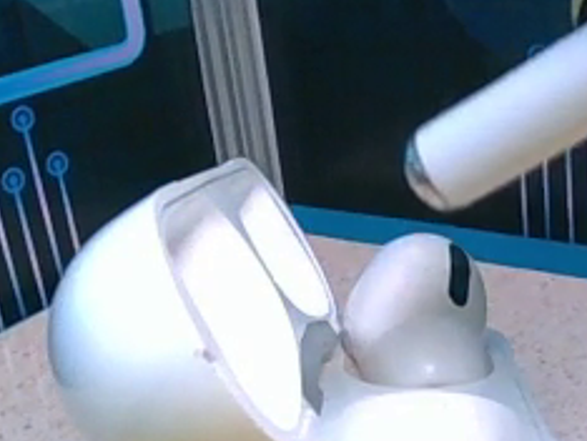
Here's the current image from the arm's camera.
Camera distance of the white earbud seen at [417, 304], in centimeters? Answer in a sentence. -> The estimated depth of the white earbud seen at [417, 304] from the camera is 8.4 cm.
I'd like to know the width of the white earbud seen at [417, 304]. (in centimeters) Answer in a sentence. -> The true width of the white earbud seen at [417, 304] is 1.2 cm.
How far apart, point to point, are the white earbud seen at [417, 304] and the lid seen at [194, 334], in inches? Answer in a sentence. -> A string stretched from the white earbud seen at [417, 304] to the lid seen at [194, 334] would measure 0.9 in.
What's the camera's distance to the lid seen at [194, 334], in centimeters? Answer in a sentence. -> The lid seen at [194, 334] is at a depth of 6.6 cm.
